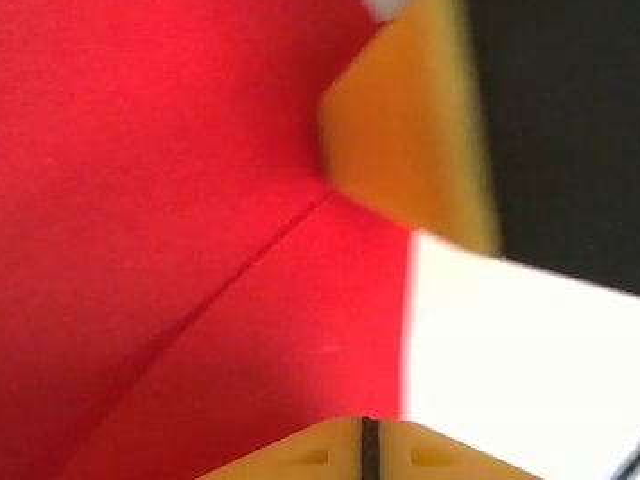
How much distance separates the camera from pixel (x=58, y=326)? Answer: 10.0 cm
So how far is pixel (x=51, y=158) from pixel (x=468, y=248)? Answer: 5.9 cm
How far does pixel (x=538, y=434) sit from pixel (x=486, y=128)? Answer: 7.5 cm
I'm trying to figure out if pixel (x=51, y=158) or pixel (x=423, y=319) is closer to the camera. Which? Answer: Pixel (x=51, y=158)
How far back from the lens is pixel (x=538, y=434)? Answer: 13.4 cm
